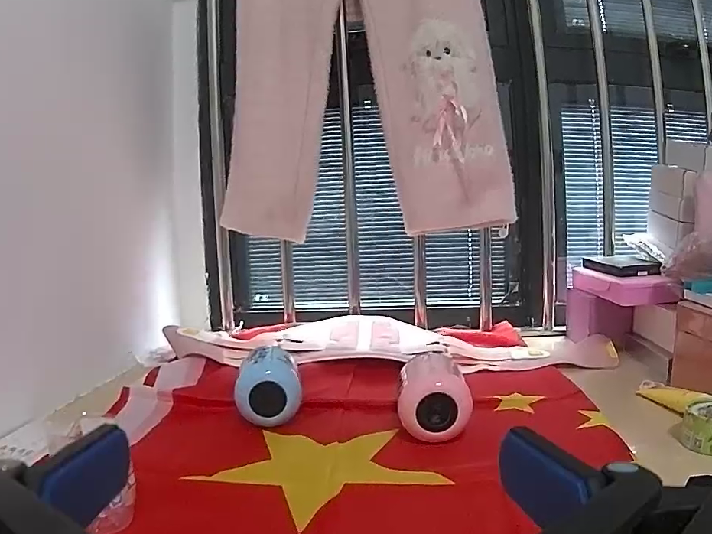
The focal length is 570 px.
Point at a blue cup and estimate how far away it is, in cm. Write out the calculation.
Location: (269, 384)
Endpoints: (267, 347), (267, 427)
Size in pixels = 427 − 347 = 80 px
Physical size ≈ 9.7 cm
Distance from the camera = focal length × physical size ÷ size in pixels = 570 × 9.7 ÷ 80 = 69.1 cm
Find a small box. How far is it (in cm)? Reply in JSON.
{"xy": [694, 156], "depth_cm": 83.0}
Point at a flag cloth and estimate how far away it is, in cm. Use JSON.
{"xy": [333, 498], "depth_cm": 47.3}
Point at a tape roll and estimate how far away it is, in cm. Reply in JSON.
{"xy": [711, 429], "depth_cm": 46.8}
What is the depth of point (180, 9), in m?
1.155
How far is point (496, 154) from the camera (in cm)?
96.1
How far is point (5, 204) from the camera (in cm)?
64.5
